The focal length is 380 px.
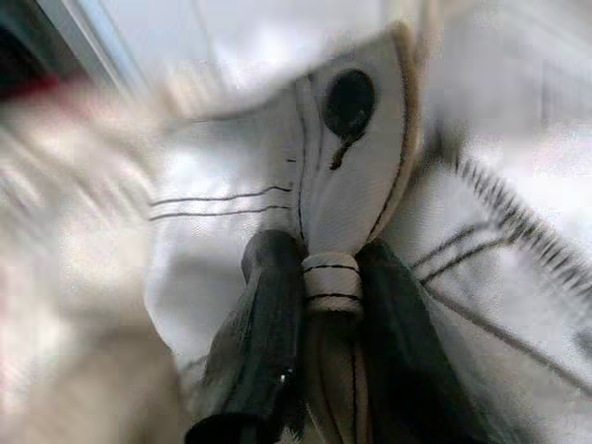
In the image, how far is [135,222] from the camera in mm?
135

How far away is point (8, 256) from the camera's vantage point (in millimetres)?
140

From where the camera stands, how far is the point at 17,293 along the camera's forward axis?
0.138m

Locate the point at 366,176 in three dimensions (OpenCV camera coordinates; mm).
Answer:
(15, -9, 80)

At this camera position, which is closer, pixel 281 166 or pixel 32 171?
pixel 281 166

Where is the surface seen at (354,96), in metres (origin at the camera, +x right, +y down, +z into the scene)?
(0.013, -0.027, 0.082)

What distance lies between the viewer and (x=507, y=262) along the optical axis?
7.9 centimetres

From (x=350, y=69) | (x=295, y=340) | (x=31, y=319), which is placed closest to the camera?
(x=295, y=340)

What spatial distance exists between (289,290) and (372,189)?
2.8cm

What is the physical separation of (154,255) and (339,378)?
7.7 centimetres

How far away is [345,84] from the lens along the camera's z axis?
3.34 inches

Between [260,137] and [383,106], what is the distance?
0.050 metres

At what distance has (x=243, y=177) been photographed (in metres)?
0.117

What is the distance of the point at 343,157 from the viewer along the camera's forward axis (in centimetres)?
8.3

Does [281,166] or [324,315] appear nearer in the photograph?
[324,315]

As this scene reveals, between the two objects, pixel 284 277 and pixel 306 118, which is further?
pixel 306 118

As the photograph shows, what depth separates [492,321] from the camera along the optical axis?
2.99 inches

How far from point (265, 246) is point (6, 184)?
126 millimetres

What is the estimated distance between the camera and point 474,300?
0.259 ft

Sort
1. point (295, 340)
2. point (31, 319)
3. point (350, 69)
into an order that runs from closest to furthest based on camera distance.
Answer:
1. point (295, 340)
2. point (350, 69)
3. point (31, 319)

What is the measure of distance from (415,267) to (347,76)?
4.7 cm

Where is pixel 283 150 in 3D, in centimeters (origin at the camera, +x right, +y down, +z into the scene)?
(-0.4, -2.0, 10.8)

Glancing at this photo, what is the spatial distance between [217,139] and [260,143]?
0.021m
